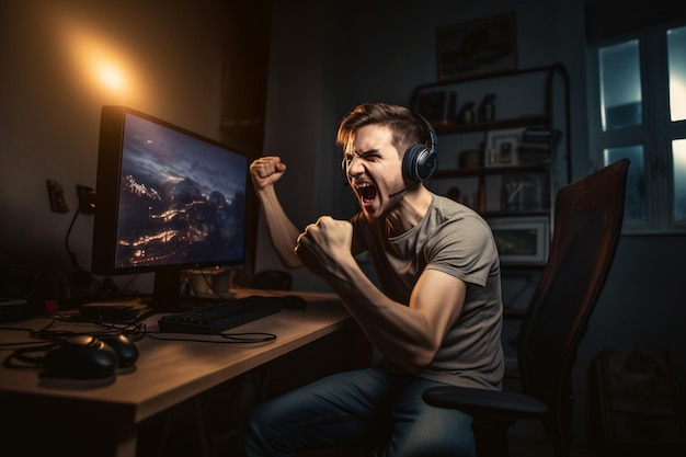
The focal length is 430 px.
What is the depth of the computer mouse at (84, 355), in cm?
60.9
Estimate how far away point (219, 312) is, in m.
1.031
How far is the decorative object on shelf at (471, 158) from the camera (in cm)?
292.0
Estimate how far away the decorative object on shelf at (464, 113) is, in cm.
296.5
